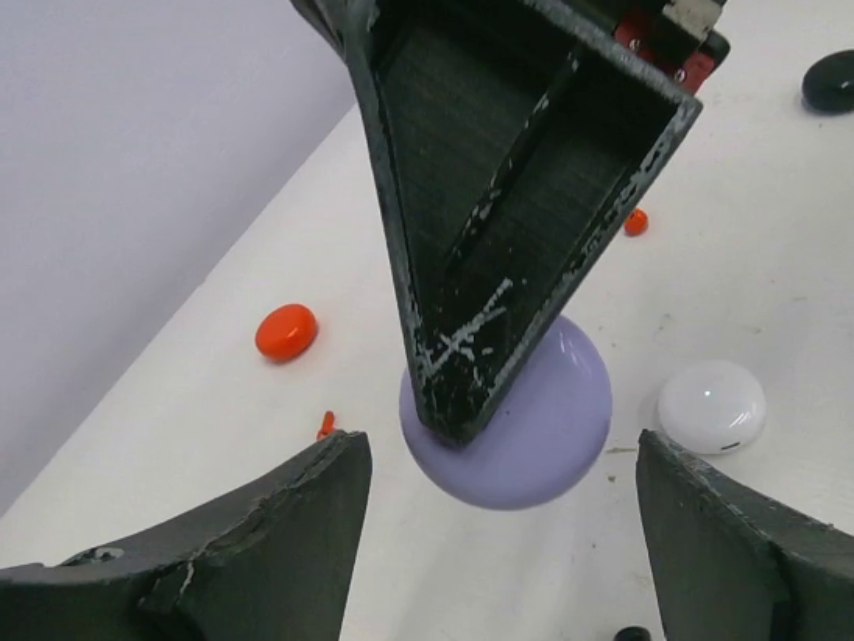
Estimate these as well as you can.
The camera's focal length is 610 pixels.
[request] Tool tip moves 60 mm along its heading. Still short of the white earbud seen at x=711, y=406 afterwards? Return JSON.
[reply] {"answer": true}
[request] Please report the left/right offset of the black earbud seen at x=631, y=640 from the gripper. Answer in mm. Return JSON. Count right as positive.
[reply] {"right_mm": 55}
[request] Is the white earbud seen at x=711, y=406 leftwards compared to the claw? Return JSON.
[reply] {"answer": false}
